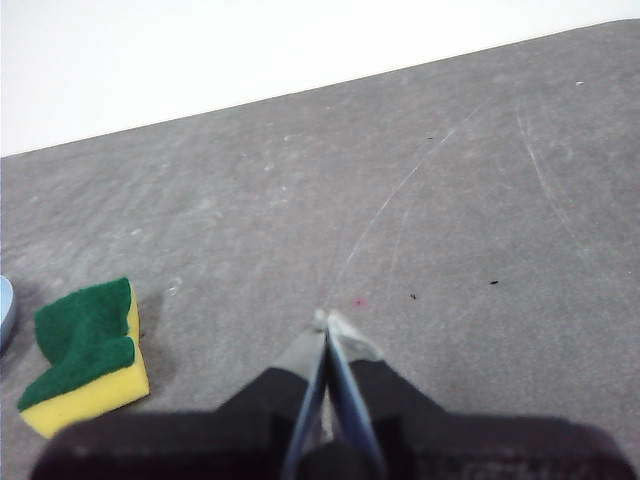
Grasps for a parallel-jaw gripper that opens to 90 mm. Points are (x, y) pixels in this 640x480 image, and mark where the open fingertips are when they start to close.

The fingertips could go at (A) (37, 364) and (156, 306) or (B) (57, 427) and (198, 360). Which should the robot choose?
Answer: A

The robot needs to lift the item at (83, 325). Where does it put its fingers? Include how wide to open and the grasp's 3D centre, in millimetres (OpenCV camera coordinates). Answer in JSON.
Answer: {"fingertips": [[37, 364], [150, 320]], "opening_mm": 79, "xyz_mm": [-165, 74, 321]}

